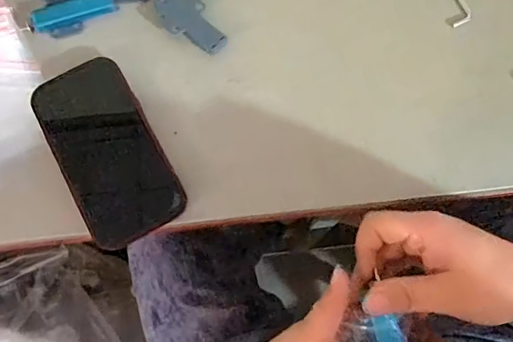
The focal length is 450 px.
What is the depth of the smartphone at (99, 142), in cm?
38.8
